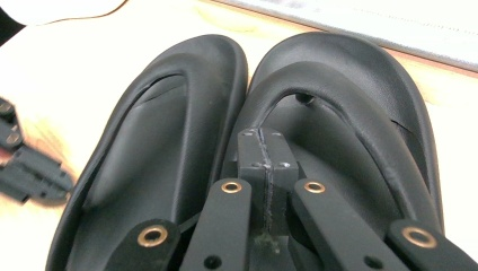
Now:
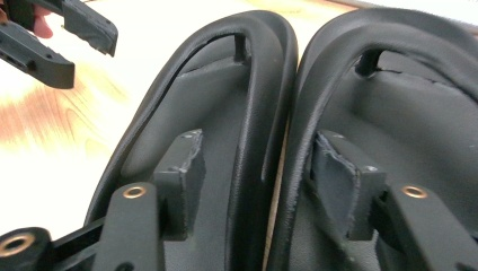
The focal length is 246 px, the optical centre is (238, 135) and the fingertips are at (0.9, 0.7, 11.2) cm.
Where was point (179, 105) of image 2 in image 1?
[141, 136]
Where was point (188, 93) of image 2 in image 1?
[147, 122]
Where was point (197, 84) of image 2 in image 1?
[155, 112]
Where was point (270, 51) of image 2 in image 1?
[205, 94]
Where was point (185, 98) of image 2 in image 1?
[144, 128]
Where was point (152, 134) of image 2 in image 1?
[112, 166]
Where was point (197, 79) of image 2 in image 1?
[155, 108]
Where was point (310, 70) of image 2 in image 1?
[249, 105]
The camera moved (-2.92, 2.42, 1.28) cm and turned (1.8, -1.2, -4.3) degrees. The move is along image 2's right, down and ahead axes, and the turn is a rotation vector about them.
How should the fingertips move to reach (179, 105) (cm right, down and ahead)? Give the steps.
In image 1: (141, 136)
Lens distortion: small
Without the rotation = (141, 136) rotated by (-1.8, 1.2, 4.3) degrees = (147, 137)
Shift in x = 147 - 179 = -32 px
Pixels from centre = 147 - 238 = -91 px
Depth = (focal length · move right - pixels from centre · move ahead) / shift = (246 · (-2.92) - (-91) · 1.28) / (-32) = (-718.32 - (-116.48)) / (-32) = -601.84 / (-32) = 18.8 cm
Right of the camera = (x - centre x) · depth / focal length = (179 - 238) · 18.8 / 246 = -4.5 cm
Down from the camera = (y - centre y) · depth / focal length = (105 - 135) · 18.8 / 246 = -2.3 cm
Offset = (right, down, depth) - fingertips = (-4.5, -2.3, 18.8) - (0.9, 0.7, 11.2) = (-5.4, -3.0, 7.6) cm
Between the fingers? no
